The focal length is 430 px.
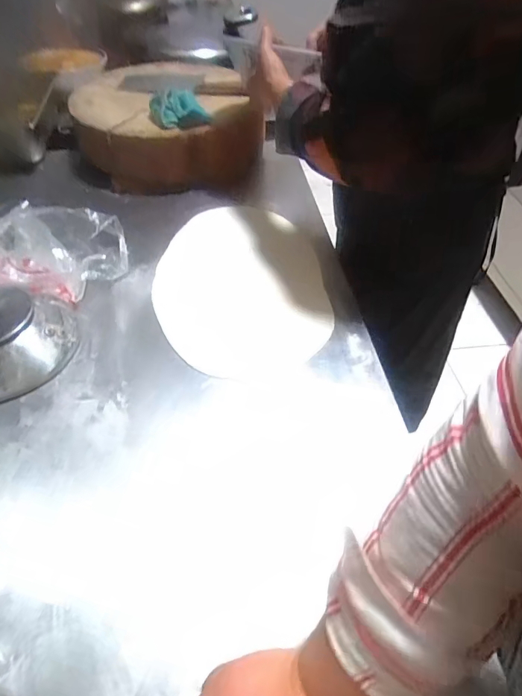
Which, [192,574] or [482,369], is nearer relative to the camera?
[192,574]

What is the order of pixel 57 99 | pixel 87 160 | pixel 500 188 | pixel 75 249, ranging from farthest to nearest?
pixel 57 99 → pixel 87 160 → pixel 75 249 → pixel 500 188

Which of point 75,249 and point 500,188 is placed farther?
point 75,249

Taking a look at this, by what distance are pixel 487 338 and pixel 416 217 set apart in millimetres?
1150

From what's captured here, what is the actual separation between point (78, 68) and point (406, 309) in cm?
101.7

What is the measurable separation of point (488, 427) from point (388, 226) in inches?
24.34

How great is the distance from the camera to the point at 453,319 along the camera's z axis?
2.849 feet

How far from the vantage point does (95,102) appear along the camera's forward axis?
2.962 ft

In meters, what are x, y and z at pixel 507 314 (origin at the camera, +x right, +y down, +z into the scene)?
(0.859, -0.118, 1.498)

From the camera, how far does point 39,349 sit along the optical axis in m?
0.609

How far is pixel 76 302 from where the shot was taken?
0.636 metres

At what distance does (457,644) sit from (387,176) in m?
0.580

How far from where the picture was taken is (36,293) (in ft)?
1.936

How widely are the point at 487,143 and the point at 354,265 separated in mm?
286

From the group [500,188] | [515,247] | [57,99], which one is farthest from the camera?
[515,247]

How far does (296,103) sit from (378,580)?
0.600 meters

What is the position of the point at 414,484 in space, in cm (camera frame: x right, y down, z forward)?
(8.7, 7.8, 24.4)

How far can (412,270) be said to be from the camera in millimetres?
804

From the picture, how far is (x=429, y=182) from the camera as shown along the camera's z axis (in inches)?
26.71

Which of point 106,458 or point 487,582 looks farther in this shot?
point 106,458

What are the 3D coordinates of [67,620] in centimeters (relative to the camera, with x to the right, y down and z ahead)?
(-17.3, 24.4, 38.4)

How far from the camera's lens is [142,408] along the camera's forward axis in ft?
1.766

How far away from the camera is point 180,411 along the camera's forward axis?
55.4cm
